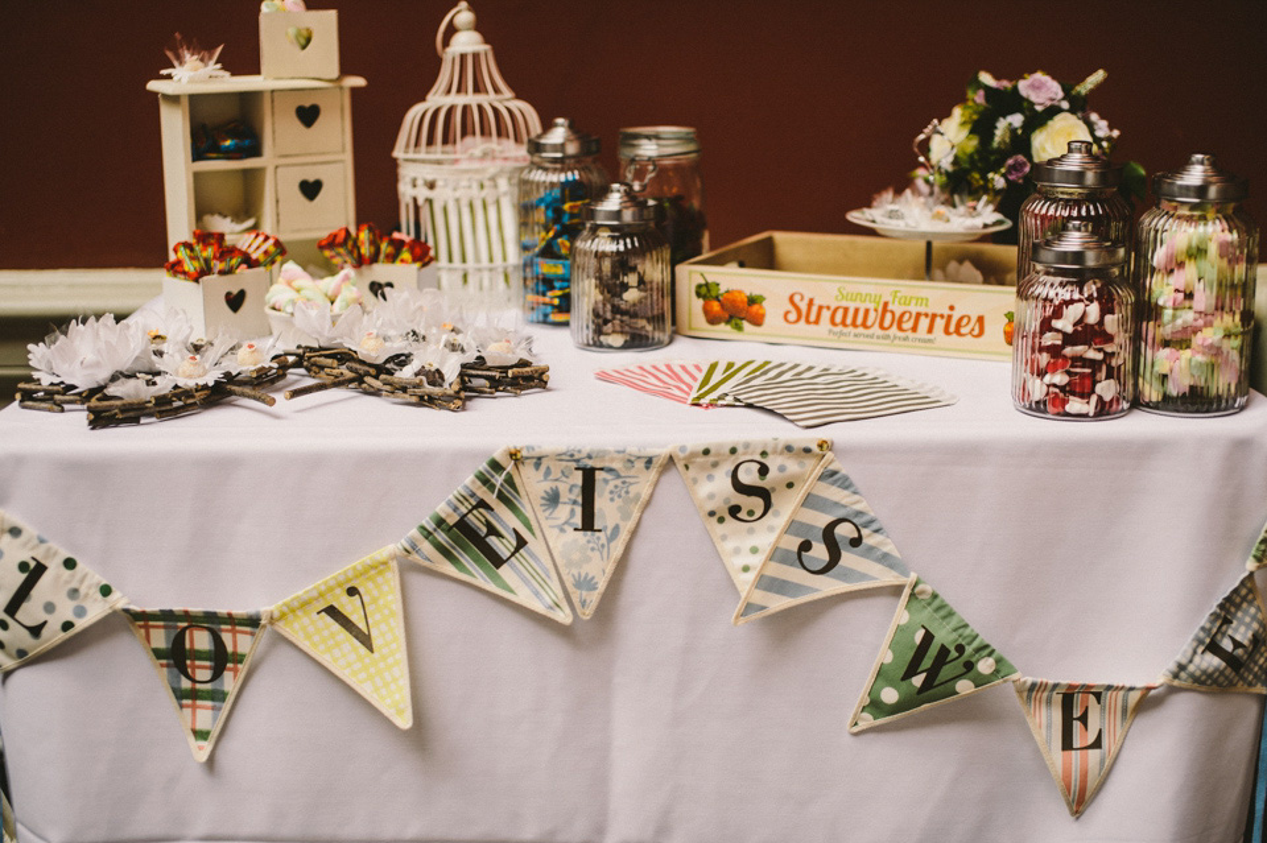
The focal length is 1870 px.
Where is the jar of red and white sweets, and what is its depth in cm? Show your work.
Location: (1073, 329)
Opposite edges: (1071, 418), (1078, 220)
Span in the image = √((1078 - 1071)² + (418 - 220)²) = 198 px
Real span ≈ 18.8 cm
Depth = focal length · real span / span in the image = 1870 · 18.8 / 198 = 177.6 cm
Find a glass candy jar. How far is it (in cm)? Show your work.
Location: (1196, 292)
Opposite edges: (1193, 413), (1199, 155)
Span in the image = √((1199 - 1193)² + (413 - 155)²) = 258 px
Real span ≈ 24.5 cm
Depth = focal length · real span / span in the image = 1870 · 24.5 / 258 = 177.6 cm
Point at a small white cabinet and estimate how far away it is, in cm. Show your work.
Location: (269, 177)
Opposite edges: (164, 137), (351, 174)
Span in the image = √((351 - 164)² + (174 - 137)²) = 191 px
Real span ≈ 23.4 cm
Depth = focal length · real span / span in the image = 1870 · 23.4 / 191 = 229.1 cm
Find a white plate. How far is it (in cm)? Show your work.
Location: (927, 234)
Opposite edges: (845, 218), (1010, 227)
Span in the image = √((1010 - 845)² + (227 - 218)²) = 165 px
Real span ≈ 18.9 cm
Depth = focal length · real span / span in the image = 1870 · 18.9 / 165 = 214.2 cm
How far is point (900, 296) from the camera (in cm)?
204.9
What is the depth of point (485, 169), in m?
2.308
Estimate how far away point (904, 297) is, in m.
2.048
